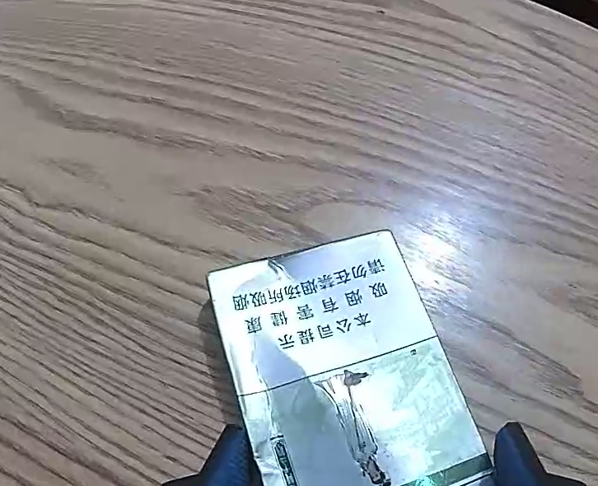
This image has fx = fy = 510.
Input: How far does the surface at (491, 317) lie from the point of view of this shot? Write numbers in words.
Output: one hundred forty-five millimetres
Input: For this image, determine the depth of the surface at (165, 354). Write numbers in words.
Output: one hundred thirty-nine millimetres
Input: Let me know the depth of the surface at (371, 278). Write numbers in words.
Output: one hundred thirty-three millimetres
